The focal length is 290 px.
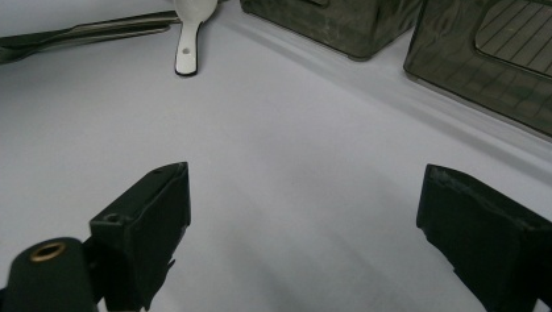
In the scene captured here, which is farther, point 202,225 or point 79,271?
point 202,225

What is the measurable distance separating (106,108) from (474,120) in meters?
0.245

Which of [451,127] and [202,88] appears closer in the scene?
[451,127]

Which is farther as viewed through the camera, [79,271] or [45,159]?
[45,159]

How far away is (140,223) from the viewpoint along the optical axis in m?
0.062

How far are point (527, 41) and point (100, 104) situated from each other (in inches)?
12.44

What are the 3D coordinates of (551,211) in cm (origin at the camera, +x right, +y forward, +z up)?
(12.6, 13.1, -2.5)

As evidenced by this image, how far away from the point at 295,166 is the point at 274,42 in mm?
130

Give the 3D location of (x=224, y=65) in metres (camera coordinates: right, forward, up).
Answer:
(-0.041, 0.227, 0.072)

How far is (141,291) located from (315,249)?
0.083 m

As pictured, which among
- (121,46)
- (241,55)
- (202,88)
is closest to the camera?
(202,88)

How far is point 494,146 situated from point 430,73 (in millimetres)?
58

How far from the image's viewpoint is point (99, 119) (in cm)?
20.0

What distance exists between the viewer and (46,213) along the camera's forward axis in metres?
0.154

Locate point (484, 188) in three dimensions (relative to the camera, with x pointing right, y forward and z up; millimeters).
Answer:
(53, 73, -8)

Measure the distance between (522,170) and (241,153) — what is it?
0.484 ft

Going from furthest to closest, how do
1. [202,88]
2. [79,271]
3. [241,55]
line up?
[241,55]
[202,88]
[79,271]

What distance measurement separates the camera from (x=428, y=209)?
8.7 centimetres

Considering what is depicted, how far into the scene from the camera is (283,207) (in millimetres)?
144

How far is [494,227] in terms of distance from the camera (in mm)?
64

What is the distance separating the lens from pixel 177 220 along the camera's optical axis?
0.262 feet

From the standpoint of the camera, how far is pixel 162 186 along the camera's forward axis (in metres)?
0.074

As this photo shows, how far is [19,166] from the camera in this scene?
178mm
